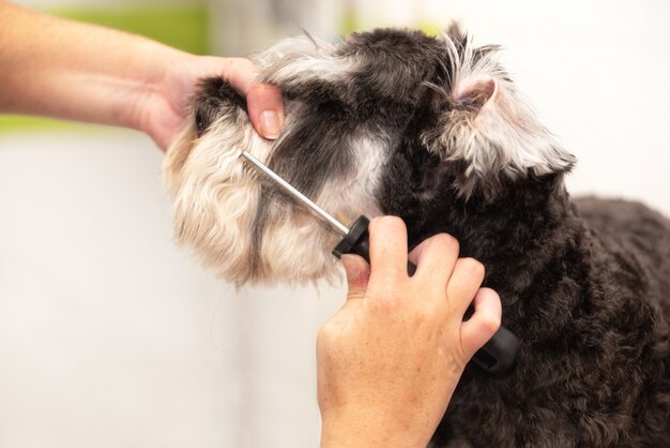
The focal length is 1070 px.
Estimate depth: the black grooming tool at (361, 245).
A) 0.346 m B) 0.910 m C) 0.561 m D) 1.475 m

C

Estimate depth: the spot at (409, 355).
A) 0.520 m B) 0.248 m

A

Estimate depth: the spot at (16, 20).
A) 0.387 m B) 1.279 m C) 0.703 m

C

